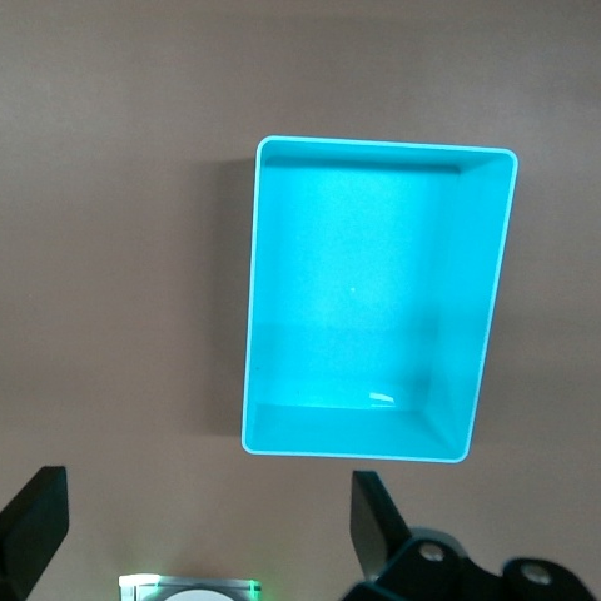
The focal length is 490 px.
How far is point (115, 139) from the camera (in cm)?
54.6
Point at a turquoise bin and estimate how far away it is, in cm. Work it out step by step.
Pixel: (377, 241)
Edges: (250, 294), (493, 306)
Span in the image = √((493 − 250)² + (306 − 294)²) = 243 px
True span ≈ 26.2 cm
Distance from the camera = focal length × true span / span in the image = 490 × 26.2 / 243 = 52.8 cm
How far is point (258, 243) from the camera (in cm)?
56.9
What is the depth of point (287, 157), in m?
0.548
